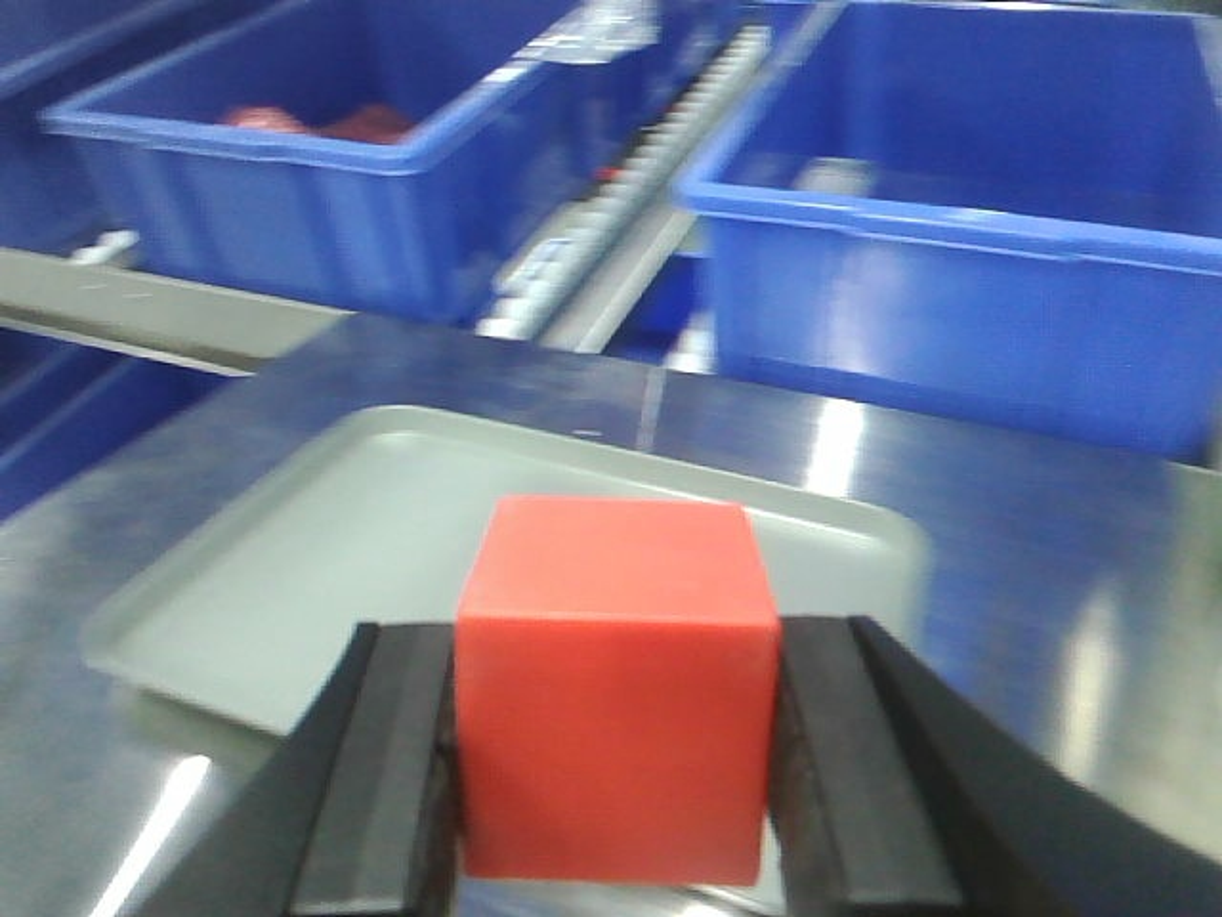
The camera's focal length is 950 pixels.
50 mm: is the red block at pixel (617, 648) wider than that? Yes or no?
=> No
When you look at this picture and think about how far things are from the camera, which would you say is nearer, the blue bin at pixel (1016, 276) or the red block at pixel (617, 648)?
=> The red block
Quick check: how far is the blue bin at pixel (1016, 276) from the red block at pixel (617, 648)? Roughly is fine.
=> About 525 mm
